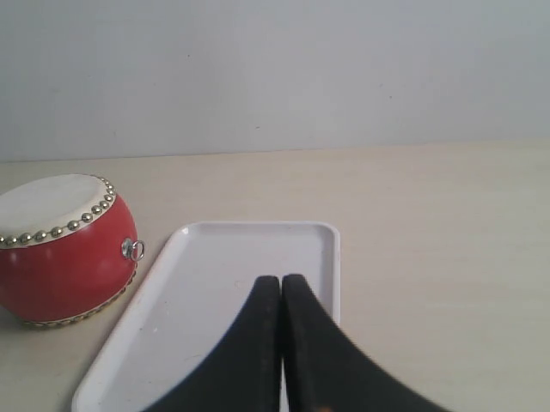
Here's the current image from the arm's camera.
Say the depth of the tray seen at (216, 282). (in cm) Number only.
42.0
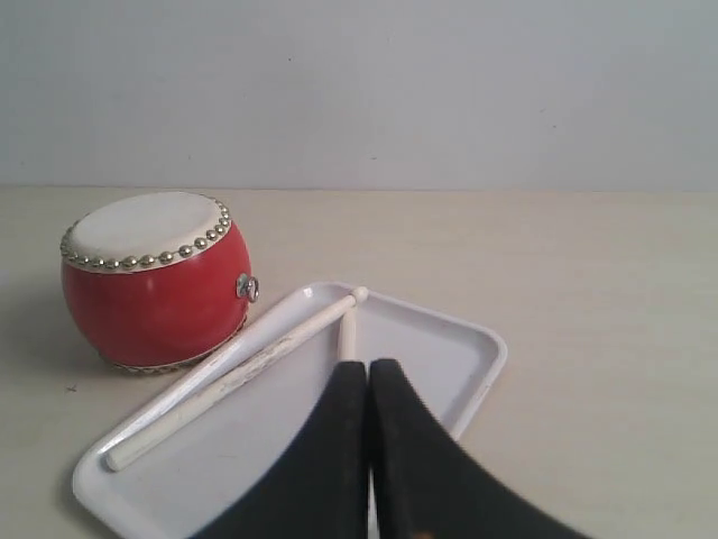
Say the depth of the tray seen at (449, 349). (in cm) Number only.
42.4
